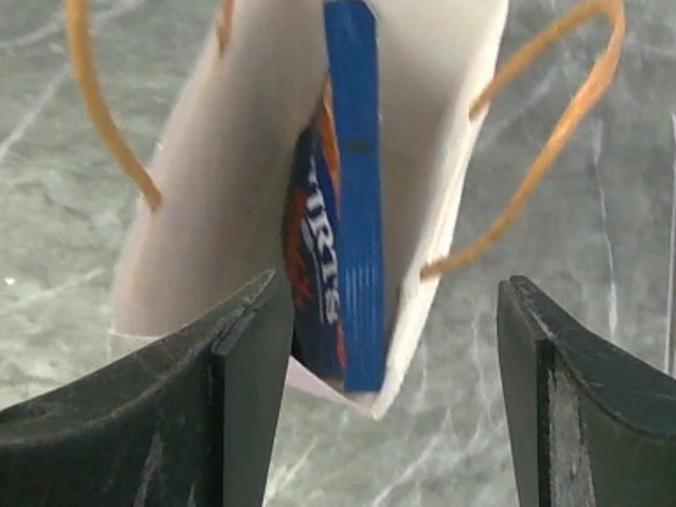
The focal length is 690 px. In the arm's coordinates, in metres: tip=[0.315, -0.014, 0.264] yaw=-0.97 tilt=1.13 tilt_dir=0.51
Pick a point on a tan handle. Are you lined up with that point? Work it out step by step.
Tan handle: pixel (487, 239)
Where the gripper would land if it went straight down: (366, 305)
Offset right in the picture ~ 0.095 m
Offset up in the picture ~ 0.059 m
Picture right, in the arm's axes = (cos(yaw), sin(yaw)) = (cos(-0.97), sin(-0.97)) = (0.565, -0.825)
Picture up, in the arm's axes = (-sin(yaw), cos(yaw)) = (0.825, 0.565)
Move = offset right * picture right + offset up * picture up = 0.095 * (0.565, -0.825) + 0.059 * (0.825, 0.565) = (0.102, -0.045) m
Target = tip + move = (0.315, -0.014) + (0.102, -0.045) = (0.417, -0.059) m
Distance to move = sqrt(0.102**2 + (-0.045)**2) = 0.111 m
Lined up (within 0.02 m)? 0.111 >= 0.02, so no
